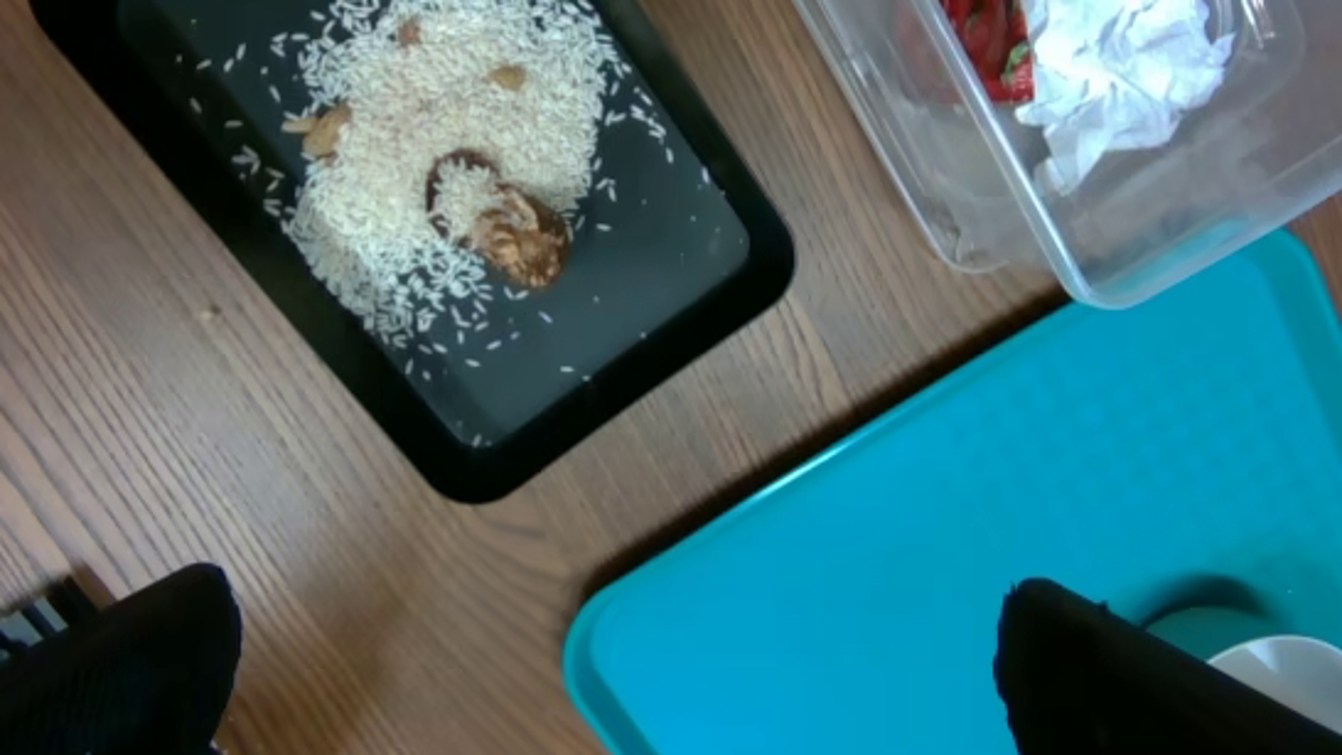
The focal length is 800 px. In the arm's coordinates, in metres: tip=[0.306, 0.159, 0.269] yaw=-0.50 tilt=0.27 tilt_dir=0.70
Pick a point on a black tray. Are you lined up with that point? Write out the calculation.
Black tray: pixel (677, 276)
Going straight down, the gripper lands at: (561, 279)
Gap right in the picture ≈ 0.053 m
Gap up in the picture ≈ 0.001 m
Picture right, in the arm's axes = (cos(yaw), sin(yaw)) = (cos(-0.50), sin(-0.50)) = (0.878, -0.479)
Picture up, in the arm's axes = (-sin(yaw), cos(yaw)) = (0.479, 0.878)
Move = gap right · picture right + gap up · picture up = 0.053 · (0.878, -0.479) + 0.001 · (0.479, 0.878) = (0.047, -0.025) m
Goal = tip + move = (0.306, 0.159) + (0.047, -0.025) = (0.353, 0.134) m
Length of the move = √(0.047² + (-0.025)²) = 0.053 m
Lined up (within 0.02 m)? 0.053 ≥ 0.02, so no
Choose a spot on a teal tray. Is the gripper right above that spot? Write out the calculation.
Teal tray: pixel (1146, 461)
Going straight down, the gripper lands at: (561, 279)
Gap right in the picture ≈ 0.298 m
Gap up in the picture ≈ -0.095 m
Picture right, in the arm's axes = (cos(yaw), sin(yaw)) = (cos(-0.50), sin(-0.50)) = (0.878, -0.479)
Picture up, in the arm's axes = (-sin(yaw), cos(yaw)) = (0.479, 0.878)
Move = gap right · picture right + gap up · picture up = 0.298 · (0.878, -0.479) + (-0.095) · (0.479, 0.878) = (0.216, -0.226) m
Goal = tip + move = (0.306, 0.159) + (0.216, -0.226) = (0.522, -0.067) m
Length of the move = √(0.216² + (-0.226)²) = 0.313 m
Lined up (within 0.02 m)? 0.313 ≥ 0.02, so no
